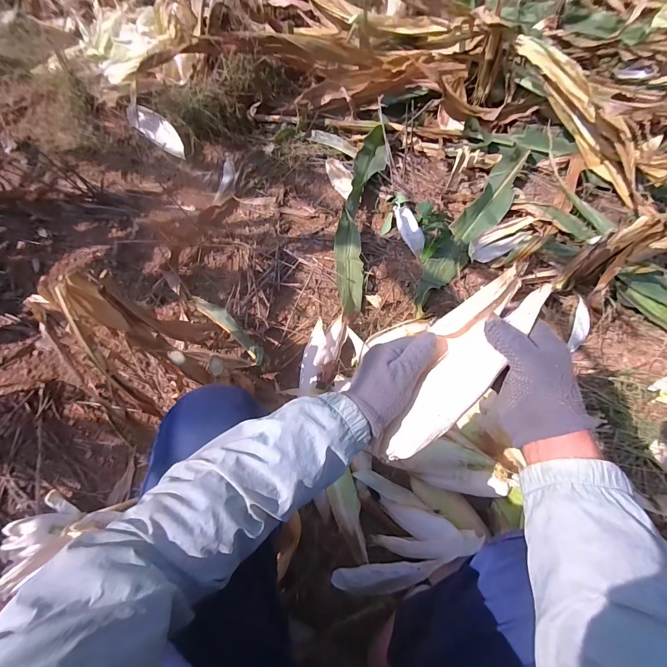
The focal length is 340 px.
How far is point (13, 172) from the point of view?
3.522 ft

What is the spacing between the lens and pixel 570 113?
3.252 feet

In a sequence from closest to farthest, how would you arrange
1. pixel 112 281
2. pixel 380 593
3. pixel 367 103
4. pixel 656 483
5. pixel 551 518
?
pixel 551 518 < pixel 112 281 < pixel 380 593 < pixel 656 483 < pixel 367 103

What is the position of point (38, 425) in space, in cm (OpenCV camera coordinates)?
(-63.2, 19.6, 72.8)

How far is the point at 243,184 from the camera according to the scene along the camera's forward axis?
1.043 metres

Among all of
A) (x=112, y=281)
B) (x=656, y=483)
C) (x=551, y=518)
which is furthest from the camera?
(x=656, y=483)

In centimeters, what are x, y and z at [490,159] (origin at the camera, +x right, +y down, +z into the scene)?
(48.8, -53.9, 105.4)

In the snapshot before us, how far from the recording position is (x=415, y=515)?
0.616m

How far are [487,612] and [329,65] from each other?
4.773 feet

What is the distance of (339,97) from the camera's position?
1122mm

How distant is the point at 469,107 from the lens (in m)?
1.124

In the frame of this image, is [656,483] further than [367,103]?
No

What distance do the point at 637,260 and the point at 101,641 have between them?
44.08 inches

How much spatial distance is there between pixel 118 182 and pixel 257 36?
596 millimetres

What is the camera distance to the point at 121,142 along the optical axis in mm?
1113

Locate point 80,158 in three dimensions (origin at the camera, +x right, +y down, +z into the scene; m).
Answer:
(-0.821, -0.568, 1.104)

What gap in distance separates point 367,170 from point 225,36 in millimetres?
515

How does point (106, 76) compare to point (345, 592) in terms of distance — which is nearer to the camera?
point (345, 592)

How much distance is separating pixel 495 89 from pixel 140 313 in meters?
1.359

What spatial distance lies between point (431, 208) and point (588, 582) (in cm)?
84.0

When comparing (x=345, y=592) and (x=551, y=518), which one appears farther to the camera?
(x=345, y=592)

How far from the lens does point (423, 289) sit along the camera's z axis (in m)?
0.860

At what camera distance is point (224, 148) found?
1082mm
